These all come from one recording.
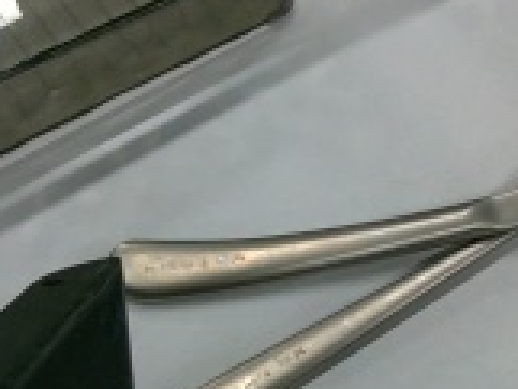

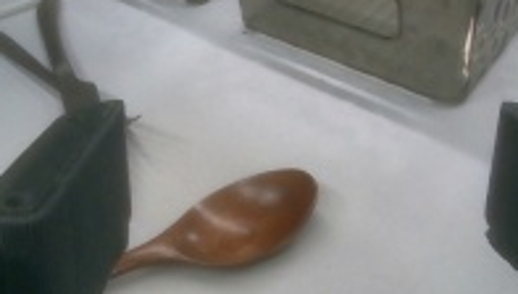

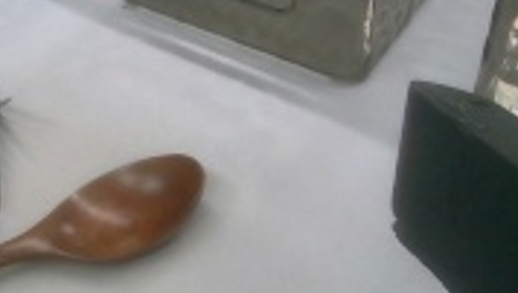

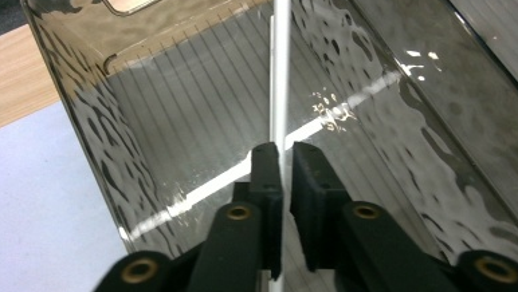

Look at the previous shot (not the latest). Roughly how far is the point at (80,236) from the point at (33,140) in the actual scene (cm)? Just about 7.4 centimetres.
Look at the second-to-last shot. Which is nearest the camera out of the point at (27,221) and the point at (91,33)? the point at (27,221)
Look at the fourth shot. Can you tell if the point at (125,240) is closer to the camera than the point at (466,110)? yes
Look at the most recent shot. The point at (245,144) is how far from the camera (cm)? The point at (245,144) sits about 20.9 centimetres away.
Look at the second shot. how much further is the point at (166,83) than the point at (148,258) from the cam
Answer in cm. 9.6 centimetres, approximately.
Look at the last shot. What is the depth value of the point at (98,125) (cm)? Somewhere near 16.2 centimetres.
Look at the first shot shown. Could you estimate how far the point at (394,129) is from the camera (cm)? I'd say 23.1 centimetres.
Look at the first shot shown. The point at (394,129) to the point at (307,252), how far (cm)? I get 5.6 centimetres.
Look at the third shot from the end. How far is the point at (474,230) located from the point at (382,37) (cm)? That's roughly 10.6 centimetres.
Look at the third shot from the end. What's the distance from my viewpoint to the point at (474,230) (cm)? It's 24.6 centimetres away.
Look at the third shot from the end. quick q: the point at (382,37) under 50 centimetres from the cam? yes
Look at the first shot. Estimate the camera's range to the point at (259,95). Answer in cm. Roughly 24.1 centimetres.
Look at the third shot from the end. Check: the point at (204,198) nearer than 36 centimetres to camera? yes
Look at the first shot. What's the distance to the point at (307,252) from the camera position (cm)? 20.5 centimetres or so.
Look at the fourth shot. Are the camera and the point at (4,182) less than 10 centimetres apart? no
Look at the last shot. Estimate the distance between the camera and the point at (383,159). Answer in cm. I'd say 20.5 centimetres.
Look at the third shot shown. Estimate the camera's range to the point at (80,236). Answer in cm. Maybe 23.9 centimetres.
